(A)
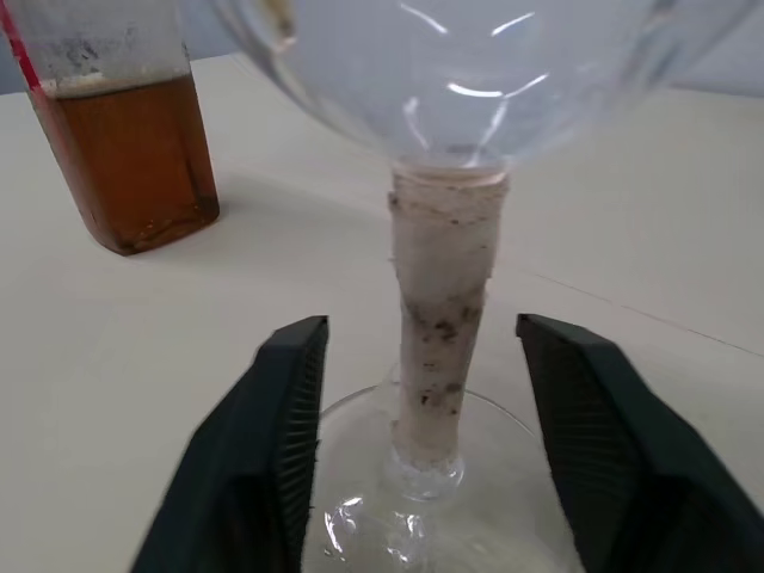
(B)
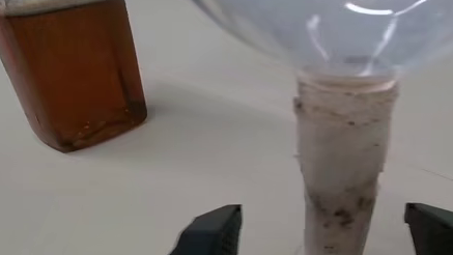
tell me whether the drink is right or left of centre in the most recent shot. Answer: left
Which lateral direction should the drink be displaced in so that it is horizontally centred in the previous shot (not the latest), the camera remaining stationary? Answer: right
